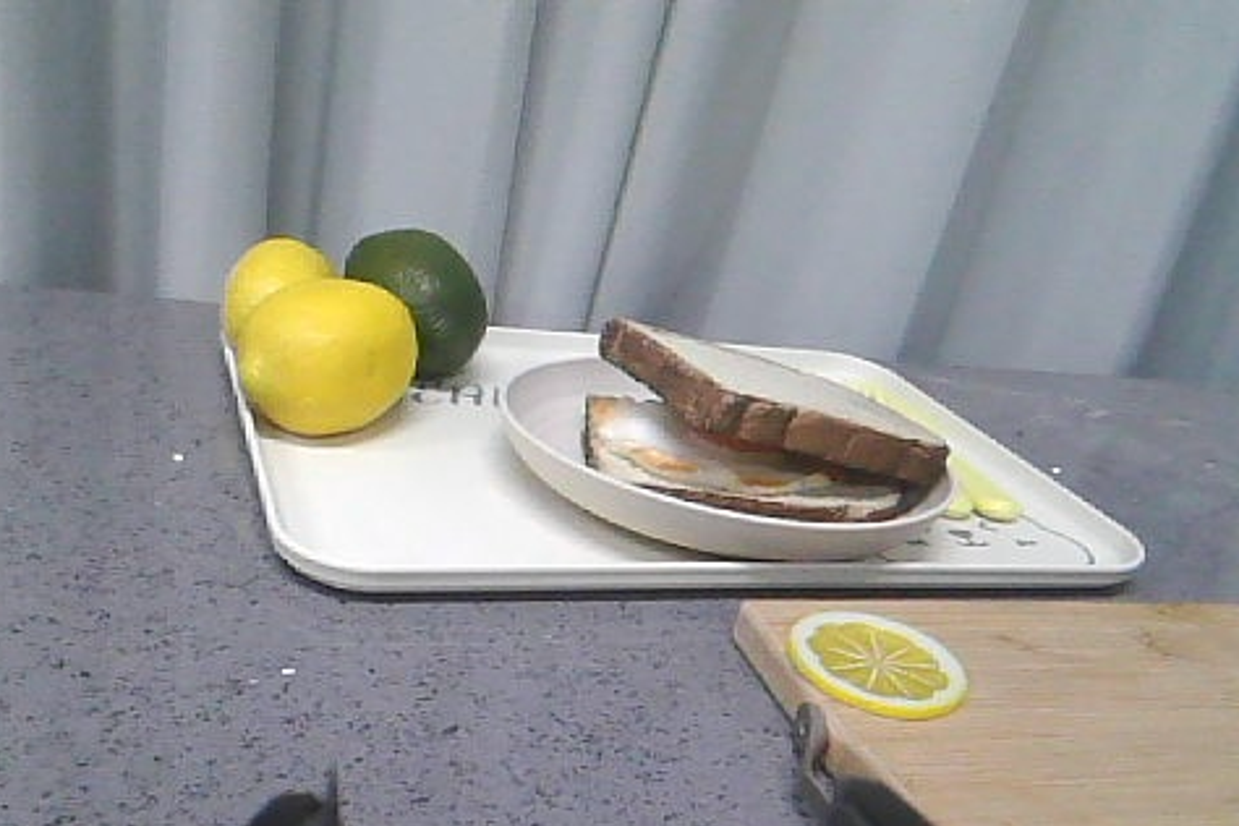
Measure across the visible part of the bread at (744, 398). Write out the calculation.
Actual span ≈ 15.1 cm
Edges: (602, 357), (946, 456)
Apparent span = sqrt((946 - 602)^2 + (456 - 357)^2) = 358 px
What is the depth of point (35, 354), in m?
0.580
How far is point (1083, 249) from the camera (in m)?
0.850
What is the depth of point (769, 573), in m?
0.485
